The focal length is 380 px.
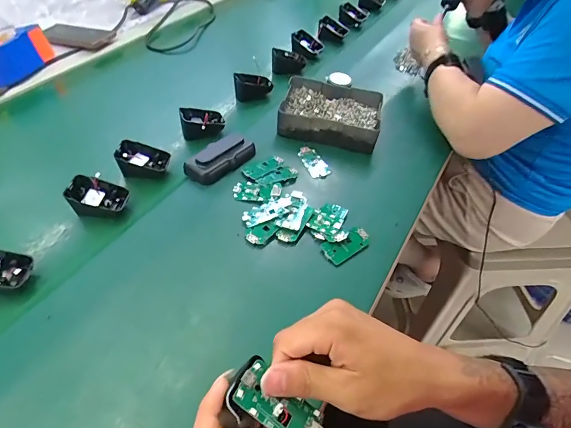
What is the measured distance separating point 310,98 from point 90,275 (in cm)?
44.2

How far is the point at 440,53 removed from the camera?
64.9 cm

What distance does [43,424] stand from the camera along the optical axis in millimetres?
327

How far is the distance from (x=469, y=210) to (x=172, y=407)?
64.1 cm

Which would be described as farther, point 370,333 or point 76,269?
point 76,269

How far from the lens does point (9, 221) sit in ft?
2.37

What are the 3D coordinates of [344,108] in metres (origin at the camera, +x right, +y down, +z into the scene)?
(0.100, -0.177, 0.638)

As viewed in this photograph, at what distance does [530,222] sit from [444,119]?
297 mm

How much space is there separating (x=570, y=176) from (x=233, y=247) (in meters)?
0.58

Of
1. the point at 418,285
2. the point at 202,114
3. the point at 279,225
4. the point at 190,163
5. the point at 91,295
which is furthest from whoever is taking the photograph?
the point at 418,285

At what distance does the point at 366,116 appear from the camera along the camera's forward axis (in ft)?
2.05

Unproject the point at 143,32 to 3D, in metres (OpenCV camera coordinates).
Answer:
(-0.358, -0.461, 0.960)

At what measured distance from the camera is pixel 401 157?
2.034 feet

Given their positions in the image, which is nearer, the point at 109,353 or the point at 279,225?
the point at 109,353

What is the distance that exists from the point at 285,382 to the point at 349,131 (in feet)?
1.38

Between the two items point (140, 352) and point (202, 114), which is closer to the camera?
point (140, 352)

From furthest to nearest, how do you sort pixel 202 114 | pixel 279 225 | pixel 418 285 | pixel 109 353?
pixel 418 285, pixel 202 114, pixel 279 225, pixel 109 353

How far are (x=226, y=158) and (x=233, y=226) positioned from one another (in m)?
0.11

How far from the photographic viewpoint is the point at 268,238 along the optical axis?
46.8 centimetres

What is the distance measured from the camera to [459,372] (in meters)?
0.27

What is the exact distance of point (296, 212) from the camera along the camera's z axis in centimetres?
48.7

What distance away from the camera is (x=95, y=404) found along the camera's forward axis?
1.102ft

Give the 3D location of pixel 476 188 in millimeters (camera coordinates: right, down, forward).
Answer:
(367, -49, 729)
